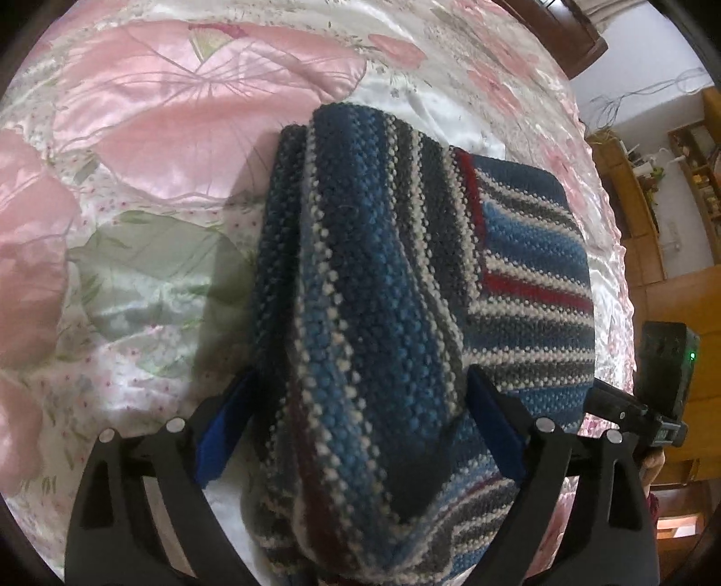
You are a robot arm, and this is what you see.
How far away from the viewer does pixel [437, 208] sit, in centimetres? -> 11.6
Let me check the distance from pixel [525, 355] to pixel [469, 436]. Measure in centimetres. -> 5.2
Tell me if pixel [525, 355] is beyond 15 centimeters from the camera. -> Nope
